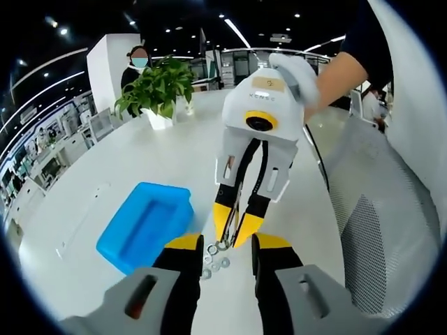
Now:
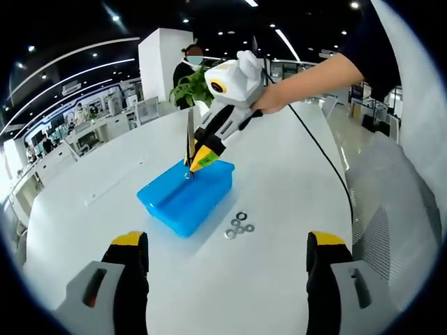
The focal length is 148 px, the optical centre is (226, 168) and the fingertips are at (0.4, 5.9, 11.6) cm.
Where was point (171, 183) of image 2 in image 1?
[129, 221]
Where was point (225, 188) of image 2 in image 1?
[185, 220]
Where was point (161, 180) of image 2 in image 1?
[119, 219]
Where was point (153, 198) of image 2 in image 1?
[114, 245]
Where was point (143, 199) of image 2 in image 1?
[104, 250]
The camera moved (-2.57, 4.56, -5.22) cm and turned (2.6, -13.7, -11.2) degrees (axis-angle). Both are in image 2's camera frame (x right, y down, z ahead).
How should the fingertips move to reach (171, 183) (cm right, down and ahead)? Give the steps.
Match in image 1: (129, 221)
Lens distortion: too large to triangulate
Depth ≈ 30.4 cm
Right of the camera ≈ -11.9 cm
Down from the camera ≈ 3.2 cm
Offset = (right, down, depth) − fingertips = (-11.9, 3.2, 30.4) − (0.4, 5.9, 11.6) = (-12.3, -2.7, 18.8) cm
Between the fingers? no
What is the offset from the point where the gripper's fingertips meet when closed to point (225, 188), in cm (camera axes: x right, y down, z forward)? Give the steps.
Match in image 1: (185, 220)
Lens distortion: small
Corrected for the turn = (185, 220) rotated by (-2.6, 13.7, 11.2) degrees = (211, 220)
Shift in y = 220 − 188 = 32 px
Pixels from centre = 220 − 168 = 52 px
Depth = (focal length × move down − pixels from centre × move ahead) ÷ shift = (148 × 4.56 − 52 × (-5.22)) ÷ 32 = (674.88 − (-271.44)) ÷ 32 = 946.32 ÷ 32 = 29.6 cm
Right of the camera = (x − centre x) × depth ÷ focal length = (225 − 226) × 29.6 ÷ 148 = -0.2 cm
Down from the camera = (y − centre y) × depth ÷ focal length = (188 − 168) × 29.6 ÷ 148 = 4.0 cm
Offset = (right, down, depth) − fingertips = (-0.2, 4.0, 29.6) − (0.4, 5.9, 11.6) = (-0.6, -1.9, 18.0) cm
Between the fingers? no
